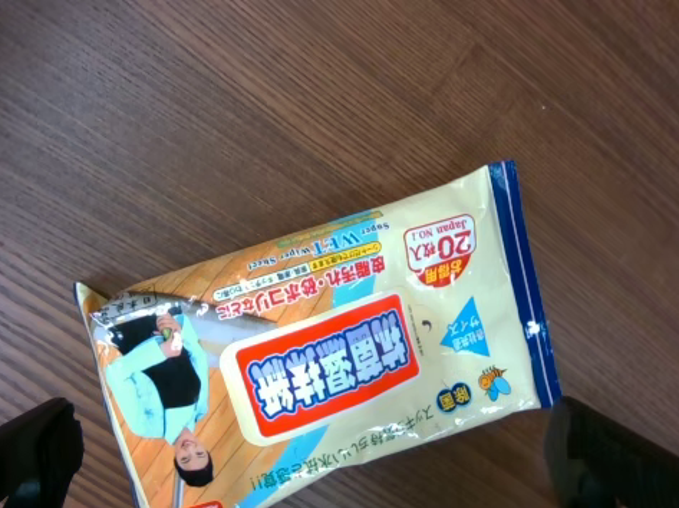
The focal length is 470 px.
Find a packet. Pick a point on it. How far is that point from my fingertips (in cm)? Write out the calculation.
Where the fingertips would meet: pixel (309, 424), depth ≈ 9.5 cm
Packet: pixel (343, 343), depth ≈ 21.4 cm
Forward = object depth - fingertip depth = 21.4 - 9.5 = 11.9 cm
Right of the fingertips ≈ 1.5 cm
Down from the fingertips ≈ 0.5 cm
Straight-line distance = sqrt(forward^2 + right^2 + down^2) = sqrt(11.9^2 + 1.5^2 + 0.5^2) = 12.0 cm
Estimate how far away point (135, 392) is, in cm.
20.1
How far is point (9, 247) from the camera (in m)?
0.213
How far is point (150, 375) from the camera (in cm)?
20.0
